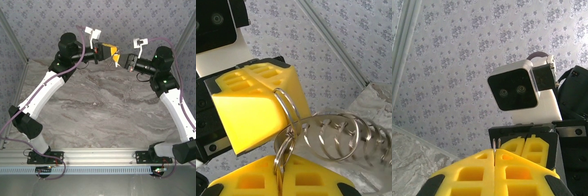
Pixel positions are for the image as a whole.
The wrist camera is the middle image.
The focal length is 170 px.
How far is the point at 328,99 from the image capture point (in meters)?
0.899

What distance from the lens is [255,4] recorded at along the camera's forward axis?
27.91 inches

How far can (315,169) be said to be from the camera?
7.5 cm

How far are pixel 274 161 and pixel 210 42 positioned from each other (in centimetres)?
10.4

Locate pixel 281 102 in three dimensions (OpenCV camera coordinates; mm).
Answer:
(-5, 2, 73)

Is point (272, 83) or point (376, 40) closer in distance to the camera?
point (272, 83)

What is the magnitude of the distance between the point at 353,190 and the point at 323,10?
0.796 metres

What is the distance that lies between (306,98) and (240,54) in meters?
0.718

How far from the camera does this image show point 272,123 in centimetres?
7.5

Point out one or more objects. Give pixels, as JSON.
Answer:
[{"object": "keyring", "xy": [287, 112]}]

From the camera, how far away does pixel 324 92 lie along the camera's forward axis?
2.899 feet

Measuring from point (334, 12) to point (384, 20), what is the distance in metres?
0.204

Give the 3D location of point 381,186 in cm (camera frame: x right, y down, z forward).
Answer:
(24.4, 24.9, 51.2)

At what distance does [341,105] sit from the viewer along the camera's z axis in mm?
932

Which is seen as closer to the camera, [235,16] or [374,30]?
[235,16]

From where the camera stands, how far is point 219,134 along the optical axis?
141mm

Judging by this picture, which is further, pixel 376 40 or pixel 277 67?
pixel 376 40

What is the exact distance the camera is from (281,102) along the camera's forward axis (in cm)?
7.3
